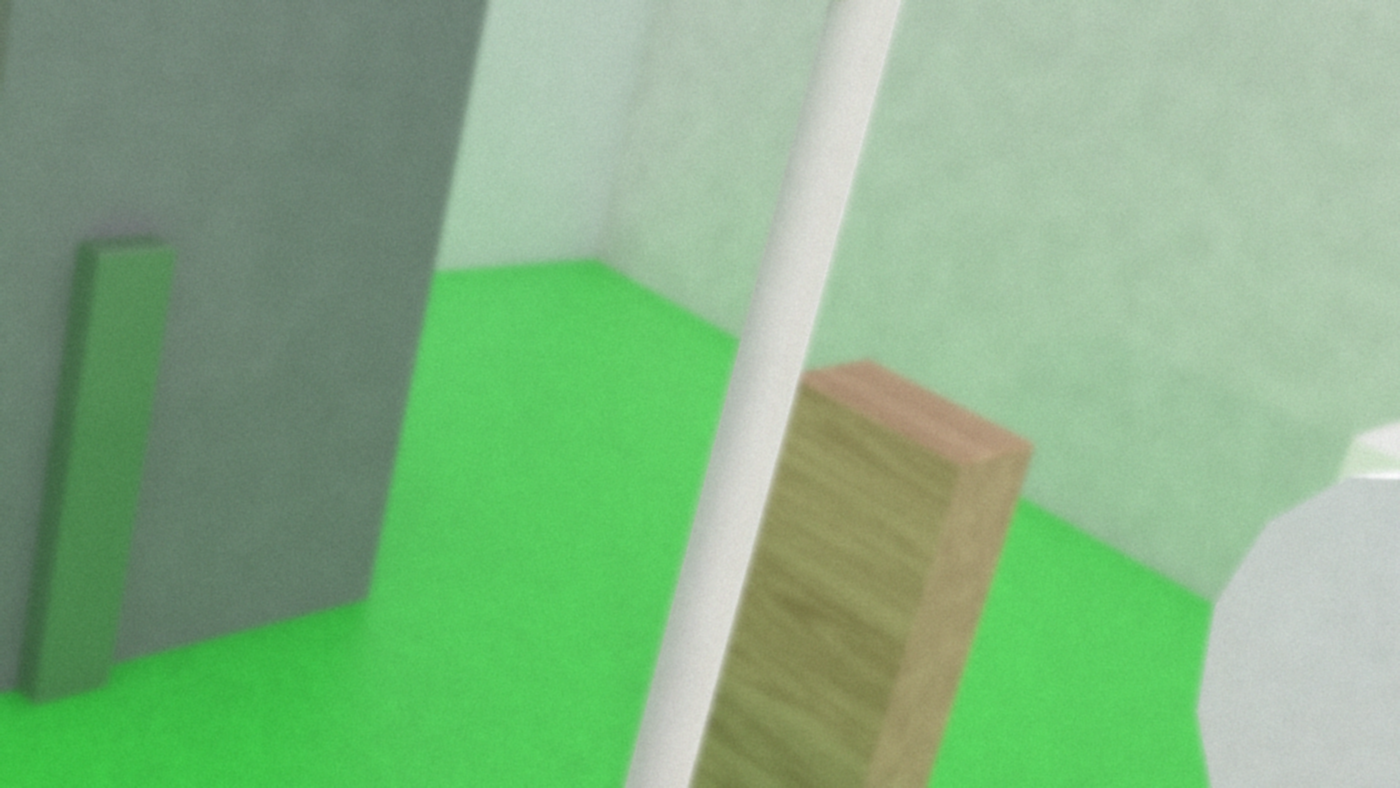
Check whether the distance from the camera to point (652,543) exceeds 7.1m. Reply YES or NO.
NO
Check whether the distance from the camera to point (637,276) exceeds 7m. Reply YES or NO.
NO
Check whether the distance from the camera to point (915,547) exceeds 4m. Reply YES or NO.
NO
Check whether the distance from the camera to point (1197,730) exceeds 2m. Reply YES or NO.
YES
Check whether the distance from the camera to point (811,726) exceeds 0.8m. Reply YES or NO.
YES
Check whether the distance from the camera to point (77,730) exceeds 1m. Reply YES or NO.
YES
